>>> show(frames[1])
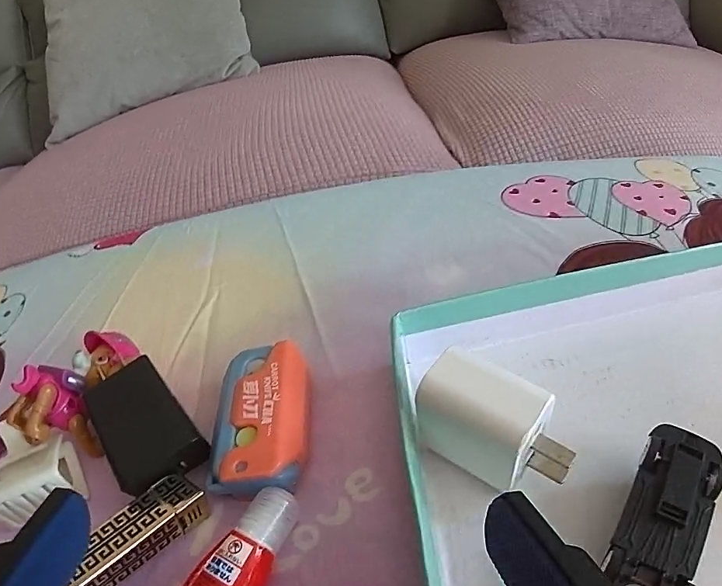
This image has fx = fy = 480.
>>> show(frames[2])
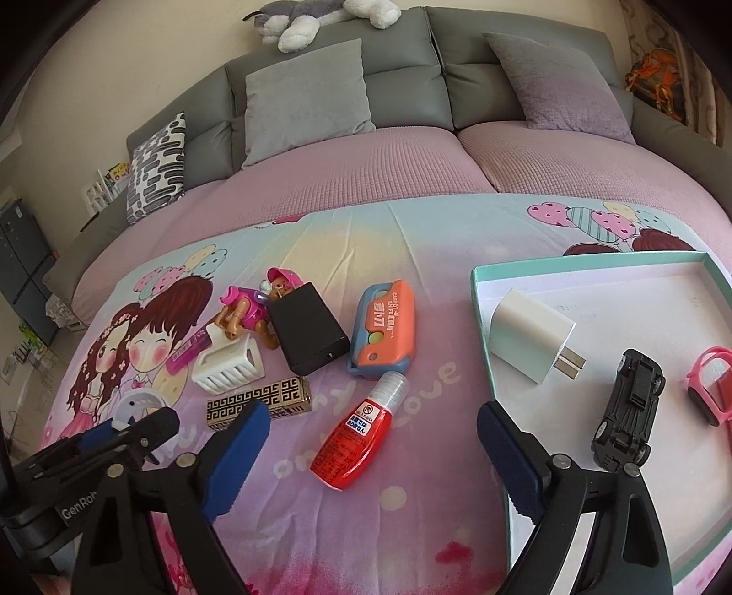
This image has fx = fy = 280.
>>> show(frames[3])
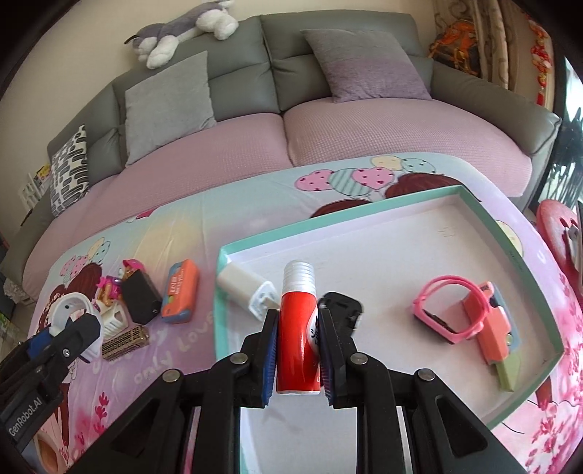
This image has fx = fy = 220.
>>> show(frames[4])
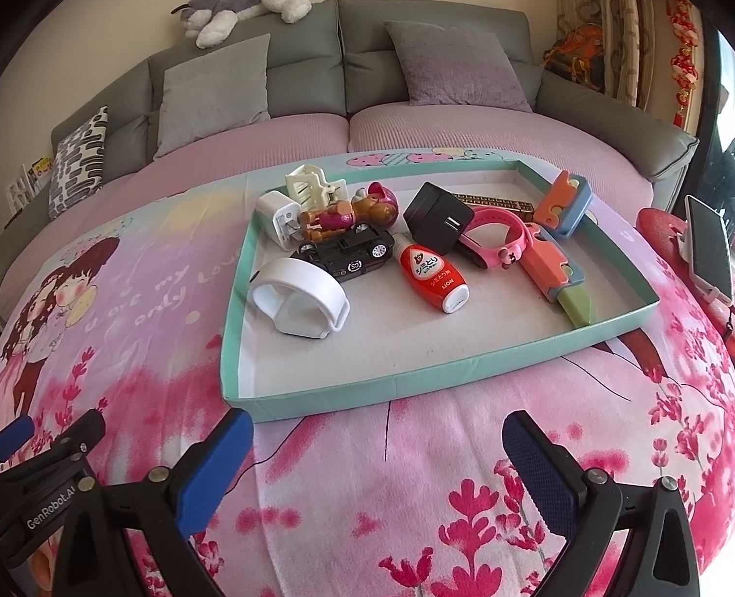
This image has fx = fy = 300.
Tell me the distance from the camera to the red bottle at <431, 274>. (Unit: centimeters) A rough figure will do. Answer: 19 cm
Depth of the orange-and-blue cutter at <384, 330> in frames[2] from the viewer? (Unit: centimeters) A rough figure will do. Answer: 18 cm
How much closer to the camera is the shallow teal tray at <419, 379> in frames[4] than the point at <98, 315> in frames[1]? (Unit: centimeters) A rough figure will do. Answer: 15 cm
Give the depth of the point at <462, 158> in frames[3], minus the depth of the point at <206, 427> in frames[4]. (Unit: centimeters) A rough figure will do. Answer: 23 cm
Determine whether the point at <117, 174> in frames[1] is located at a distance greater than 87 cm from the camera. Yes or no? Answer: no
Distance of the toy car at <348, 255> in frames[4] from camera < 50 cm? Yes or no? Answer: yes
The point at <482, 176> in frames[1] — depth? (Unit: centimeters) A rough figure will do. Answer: 35 cm
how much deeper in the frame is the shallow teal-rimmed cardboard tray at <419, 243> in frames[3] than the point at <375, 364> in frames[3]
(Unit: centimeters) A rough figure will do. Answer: 13 cm
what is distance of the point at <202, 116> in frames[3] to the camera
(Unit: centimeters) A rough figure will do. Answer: 64 cm
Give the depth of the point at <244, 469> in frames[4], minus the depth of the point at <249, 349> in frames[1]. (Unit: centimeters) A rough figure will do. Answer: -9 cm
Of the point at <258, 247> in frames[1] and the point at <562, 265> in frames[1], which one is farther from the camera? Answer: the point at <258, 247> in frames[1]
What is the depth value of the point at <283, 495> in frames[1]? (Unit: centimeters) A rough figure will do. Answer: 17 cm
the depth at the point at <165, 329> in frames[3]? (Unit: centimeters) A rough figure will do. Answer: 21 cm
